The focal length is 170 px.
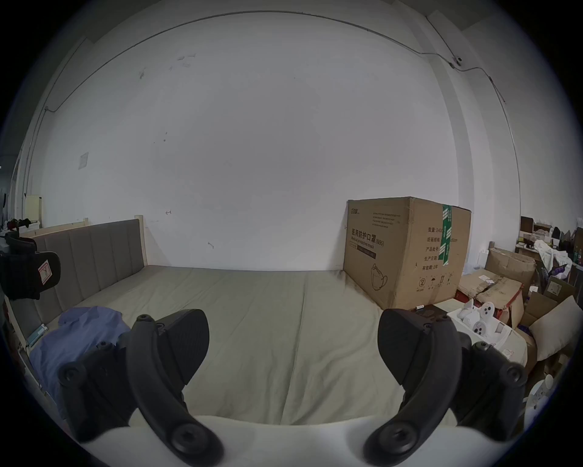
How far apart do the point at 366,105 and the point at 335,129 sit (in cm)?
38.7

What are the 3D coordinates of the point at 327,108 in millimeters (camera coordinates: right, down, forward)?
(261, -903, 1016)

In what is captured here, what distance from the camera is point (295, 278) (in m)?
1.00

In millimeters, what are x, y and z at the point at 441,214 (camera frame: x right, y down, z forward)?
(653, -84, 558)

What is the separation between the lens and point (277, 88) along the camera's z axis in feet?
3.16

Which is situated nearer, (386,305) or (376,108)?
(386,305)

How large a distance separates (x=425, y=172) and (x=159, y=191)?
2147 mm

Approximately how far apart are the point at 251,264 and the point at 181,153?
3.046 ft

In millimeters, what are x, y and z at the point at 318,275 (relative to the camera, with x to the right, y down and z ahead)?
(171, 266, 1062)

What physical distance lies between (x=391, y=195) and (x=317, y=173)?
0.59 m

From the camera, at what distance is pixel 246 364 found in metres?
0.37

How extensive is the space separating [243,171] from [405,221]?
0.95 meters

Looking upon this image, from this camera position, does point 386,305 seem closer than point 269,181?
Yes

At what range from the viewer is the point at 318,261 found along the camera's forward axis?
1.17m

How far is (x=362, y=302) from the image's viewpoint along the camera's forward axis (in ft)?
2.37

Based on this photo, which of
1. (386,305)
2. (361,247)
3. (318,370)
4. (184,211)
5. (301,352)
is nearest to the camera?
(318,370)

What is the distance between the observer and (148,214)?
99.1cm

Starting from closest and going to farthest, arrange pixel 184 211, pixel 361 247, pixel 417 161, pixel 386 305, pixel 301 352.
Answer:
1. pixel 301 352
2. pixel 386 305
3. pixel 361 247
4. pixel 184 211
5. pixel 417 161

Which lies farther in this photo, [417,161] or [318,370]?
[417,161]

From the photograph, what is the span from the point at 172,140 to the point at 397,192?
5.701ft

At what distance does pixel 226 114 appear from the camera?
963 mm

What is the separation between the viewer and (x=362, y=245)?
93.3 cm

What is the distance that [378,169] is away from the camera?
1112 millimetres
